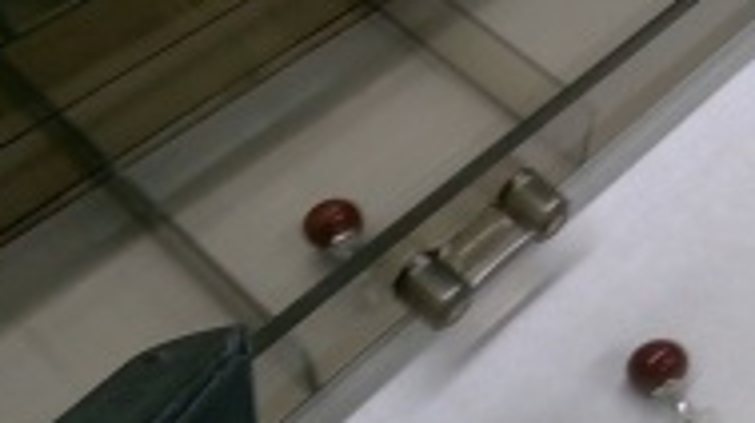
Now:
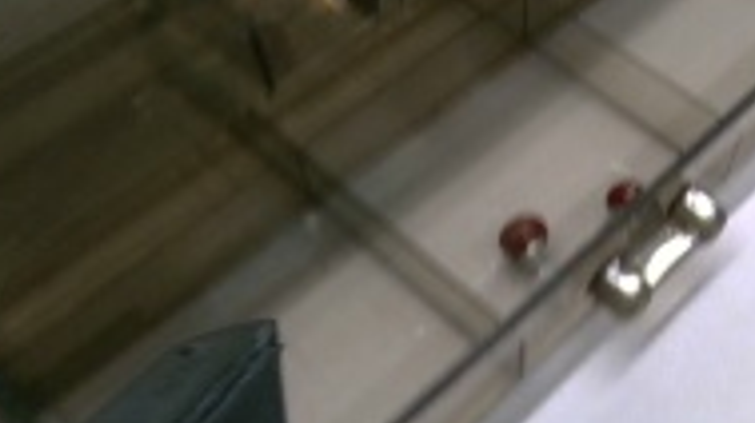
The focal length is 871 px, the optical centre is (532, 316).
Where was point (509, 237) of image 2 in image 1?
[315, 228]
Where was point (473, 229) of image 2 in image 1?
[277, 218]
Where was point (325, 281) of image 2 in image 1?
[94, 272]
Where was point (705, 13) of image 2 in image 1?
out of view
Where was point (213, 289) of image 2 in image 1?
out of view
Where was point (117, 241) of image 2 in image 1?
out of view
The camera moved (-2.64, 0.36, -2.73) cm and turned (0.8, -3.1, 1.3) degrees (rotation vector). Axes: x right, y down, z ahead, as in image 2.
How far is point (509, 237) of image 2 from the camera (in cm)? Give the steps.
In image 1: (315, 228)
Lens distortion: small
Without the rotation = (315, 228) rotated by (-0.8, 3.1, -1.3) degrees = (363, 246)
Shift in x = 363 - 509 = -146 px
Pixels from centre = 363 - 532 = -169 px
Depth = (focal length * move right - pixels from centre * move ahead) / shift = (871 * (-2.64) - (-169) * (-2.73)) / (-146) = (-2299.44 - 461.37) / (-146) = -2760.81 / (-146) = 18.9 cm
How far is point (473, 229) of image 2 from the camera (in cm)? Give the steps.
In image 1: (277, 218)
Lens distortion: small
Without the rotation = (277, 218) rotated by (-0.8, 3.1, -1.3) degrees = (326, 237)
Shift in x = 326 - 473 = -147 px
Pixels from centre = 326 - 532 = -206 px
Depth = (focal length * move right - pixels from centre * move ahead) / shift = (871 * (-2.64) - (-206) * (-2.73)) / (-147) = (-2299.44 - 562.38) / (-147) = -2861.82 / (-147) = 19.5 cm
